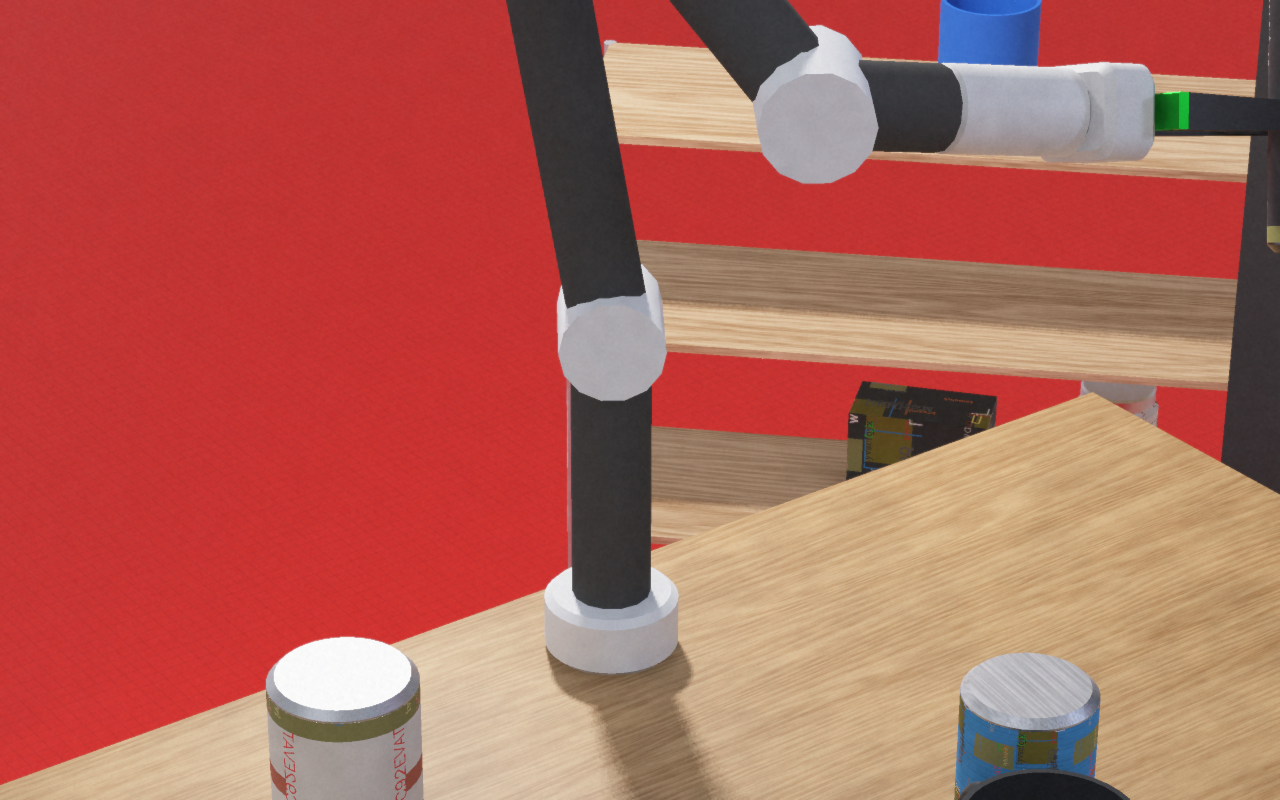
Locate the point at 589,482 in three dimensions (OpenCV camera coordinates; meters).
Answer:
(-0.027, 0.044, 1.816)

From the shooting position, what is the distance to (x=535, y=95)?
171.5 centimetres

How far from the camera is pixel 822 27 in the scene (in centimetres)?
161.7

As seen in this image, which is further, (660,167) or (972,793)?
(660,167)

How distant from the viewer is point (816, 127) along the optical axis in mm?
1577

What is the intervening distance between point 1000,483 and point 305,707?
0.573 meters

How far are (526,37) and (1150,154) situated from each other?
1245 mm

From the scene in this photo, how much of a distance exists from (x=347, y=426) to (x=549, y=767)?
232.8cm

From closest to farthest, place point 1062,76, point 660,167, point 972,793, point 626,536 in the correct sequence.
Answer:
point 972,793, point 1062,76, point 626,536, point 660,167

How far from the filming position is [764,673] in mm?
1856

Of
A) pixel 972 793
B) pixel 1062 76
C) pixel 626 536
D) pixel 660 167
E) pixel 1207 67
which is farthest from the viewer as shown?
pixel 1207 67

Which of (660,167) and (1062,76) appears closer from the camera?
(1062,76)

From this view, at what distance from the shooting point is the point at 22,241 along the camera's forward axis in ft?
14.895

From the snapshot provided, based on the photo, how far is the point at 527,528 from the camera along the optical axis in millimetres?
3861

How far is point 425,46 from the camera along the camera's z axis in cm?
516.5

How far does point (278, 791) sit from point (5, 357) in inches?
104.83

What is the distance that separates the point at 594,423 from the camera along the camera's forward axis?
1798 millimetres

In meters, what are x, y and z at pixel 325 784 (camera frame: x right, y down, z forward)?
(-0.150, 0.183, 1.634)

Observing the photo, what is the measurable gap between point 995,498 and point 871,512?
7.6 centimetres

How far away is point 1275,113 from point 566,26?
35.2 cm

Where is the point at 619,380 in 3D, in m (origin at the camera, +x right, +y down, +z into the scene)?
(-0.011, -0.010, 1.774)

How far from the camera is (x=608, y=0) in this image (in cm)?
534.0

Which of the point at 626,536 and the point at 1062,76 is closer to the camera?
the point at 1062,76
